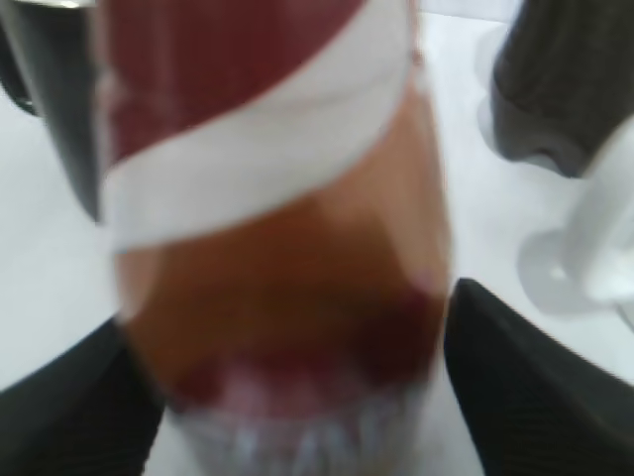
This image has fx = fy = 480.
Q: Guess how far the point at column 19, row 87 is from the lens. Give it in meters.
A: 0.181 meters, roughly.
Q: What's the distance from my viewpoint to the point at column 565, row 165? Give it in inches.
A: 6.8 inches from the camera.
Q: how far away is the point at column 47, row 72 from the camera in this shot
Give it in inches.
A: It's roughly 4.8 inches from the lens.
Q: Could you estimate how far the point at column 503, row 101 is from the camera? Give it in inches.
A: Roughly 7.2 inches from the viewpoint.
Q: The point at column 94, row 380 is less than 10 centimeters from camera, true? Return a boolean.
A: true
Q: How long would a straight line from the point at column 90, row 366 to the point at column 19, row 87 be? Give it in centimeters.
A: I'd say 14.5 centimeters.
